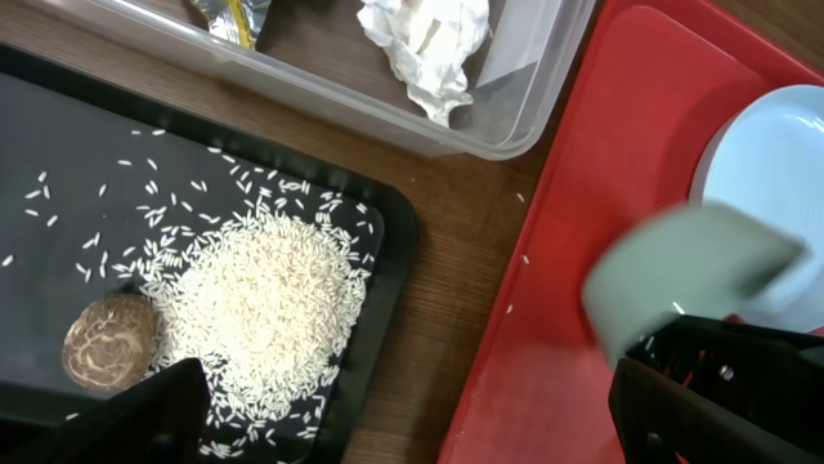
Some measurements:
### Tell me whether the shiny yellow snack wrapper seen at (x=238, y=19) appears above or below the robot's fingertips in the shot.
above

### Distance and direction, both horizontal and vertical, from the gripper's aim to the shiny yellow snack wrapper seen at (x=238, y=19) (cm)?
8.7 cm to the left and 7.7 cm up

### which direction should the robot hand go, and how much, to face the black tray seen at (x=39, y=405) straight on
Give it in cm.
19.1 cm to the left and 10.1 cm down

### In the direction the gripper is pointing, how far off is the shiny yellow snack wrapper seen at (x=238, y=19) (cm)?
16.4 cm

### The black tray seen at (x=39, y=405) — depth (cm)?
21.2 cm

